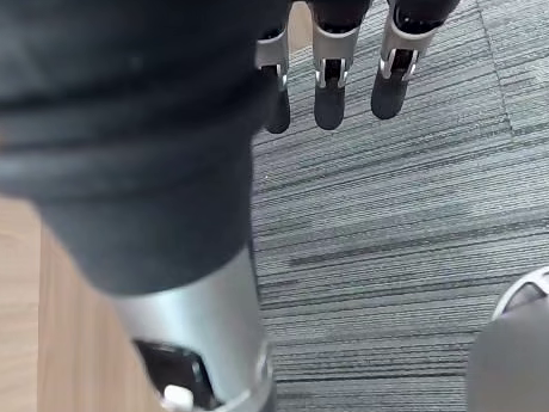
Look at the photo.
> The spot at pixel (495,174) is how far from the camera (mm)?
515 mm.
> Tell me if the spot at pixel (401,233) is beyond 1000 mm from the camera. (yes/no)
No.
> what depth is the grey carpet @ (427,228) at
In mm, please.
546 mm.
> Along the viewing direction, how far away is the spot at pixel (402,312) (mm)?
544 mm.
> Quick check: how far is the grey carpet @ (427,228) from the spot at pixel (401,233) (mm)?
39 mm.
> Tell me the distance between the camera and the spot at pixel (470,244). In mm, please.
517 mm.
